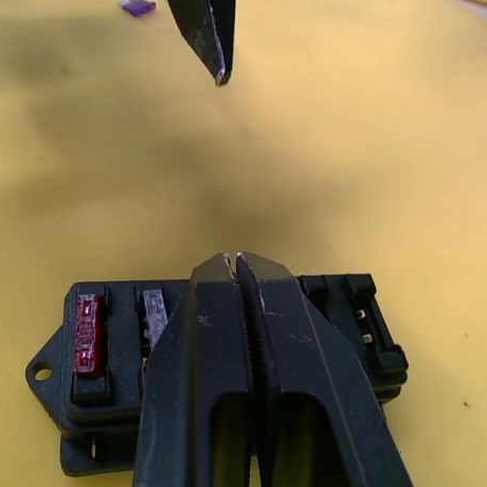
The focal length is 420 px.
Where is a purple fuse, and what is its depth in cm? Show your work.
Location: (138, 5)
Opposite edges: (121, 7), (156, 7)
Size in pixels = 156 - 121 = 35 px
Real size ≈ 2.2 cm
Distance from the camera = focal length * real size / size in pixels = 420 * 2.2 / 35 = 26.4 cm
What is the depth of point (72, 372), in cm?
9.8
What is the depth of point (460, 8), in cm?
35.5
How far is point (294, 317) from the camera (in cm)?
6.9
